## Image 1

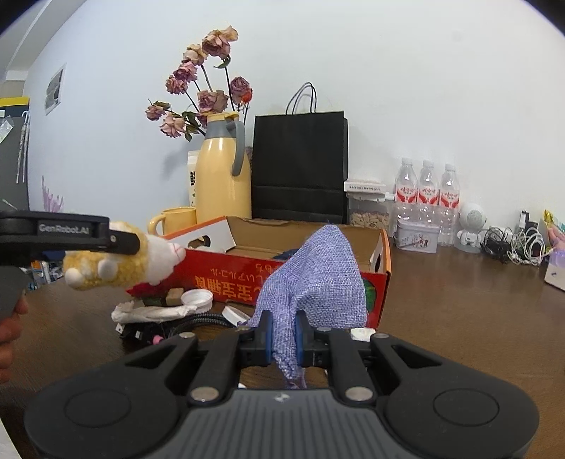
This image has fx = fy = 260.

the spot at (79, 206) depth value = 1220 millimeters.
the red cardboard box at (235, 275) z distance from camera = 313 millimeters.
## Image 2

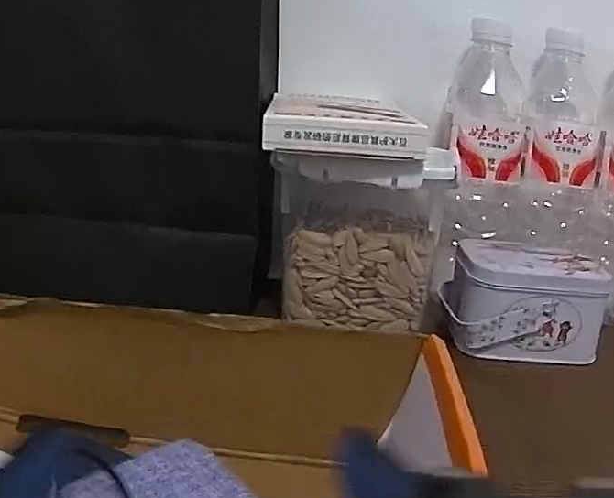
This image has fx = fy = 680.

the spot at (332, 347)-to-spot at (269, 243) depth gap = 187 millimeters.
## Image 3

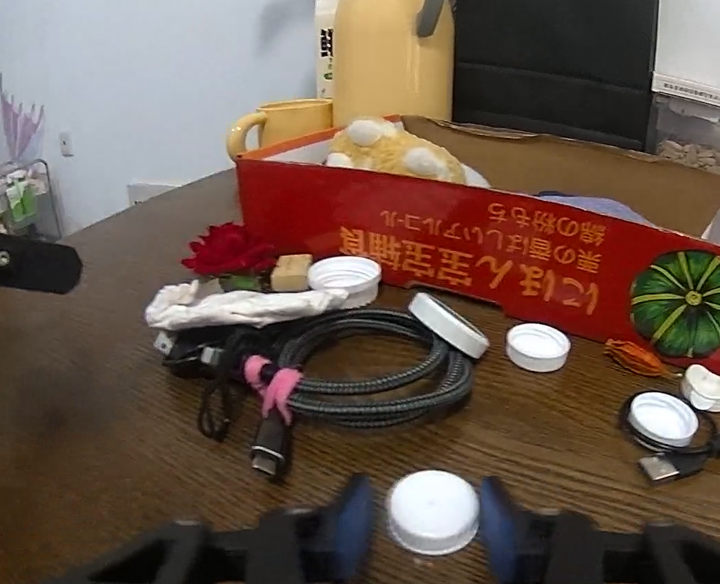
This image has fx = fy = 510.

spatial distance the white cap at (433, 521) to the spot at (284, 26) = 942 millimeters.
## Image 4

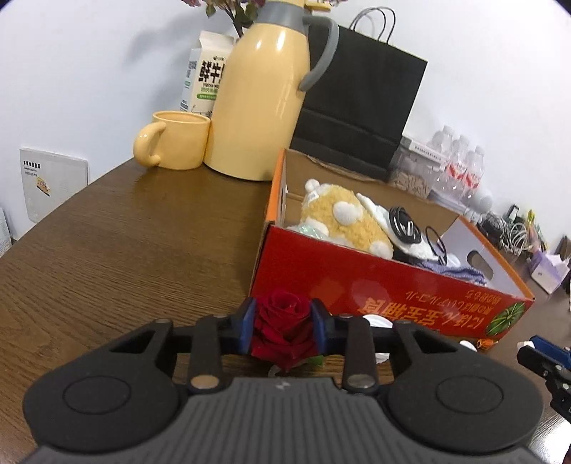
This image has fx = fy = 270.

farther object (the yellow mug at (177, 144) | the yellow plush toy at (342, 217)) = The yellow mug.
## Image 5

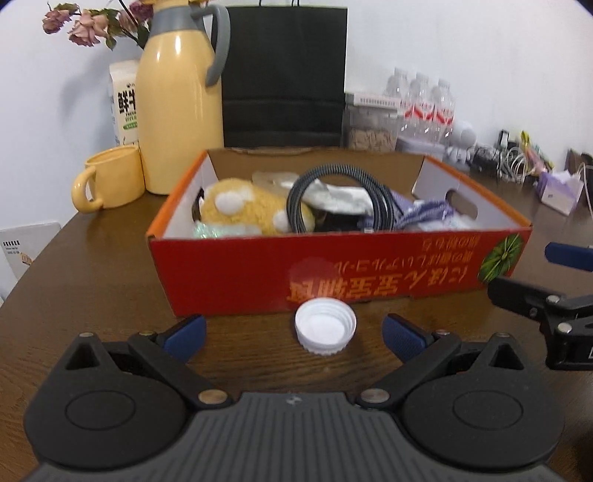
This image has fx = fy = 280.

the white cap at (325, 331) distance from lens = 172 millimeters.
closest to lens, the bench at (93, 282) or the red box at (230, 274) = The red box.
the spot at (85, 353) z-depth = 71 millimeters.
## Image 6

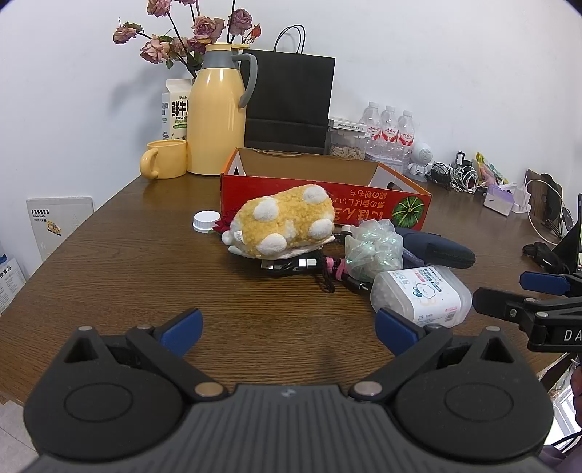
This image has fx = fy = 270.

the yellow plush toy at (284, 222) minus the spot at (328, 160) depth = -335 millimeters.
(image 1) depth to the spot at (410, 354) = 76 millimeters.
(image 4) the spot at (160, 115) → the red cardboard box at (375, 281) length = 398 millimeters.
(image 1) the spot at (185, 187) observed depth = 912 millimeters.
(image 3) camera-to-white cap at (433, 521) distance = 131 millimeters.
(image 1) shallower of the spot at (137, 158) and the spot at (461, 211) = The spot at (461, 211).
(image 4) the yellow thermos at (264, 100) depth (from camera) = 344 millimeters.
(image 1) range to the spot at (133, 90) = 873 millimeters.
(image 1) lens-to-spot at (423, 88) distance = 556 millimeters.
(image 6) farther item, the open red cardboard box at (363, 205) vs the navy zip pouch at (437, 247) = The open red cardboard box.
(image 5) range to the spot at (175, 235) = 188 millimeters.
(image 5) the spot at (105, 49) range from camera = 413 millimeters.
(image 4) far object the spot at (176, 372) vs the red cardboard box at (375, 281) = The red cardboard box at (375, 281).
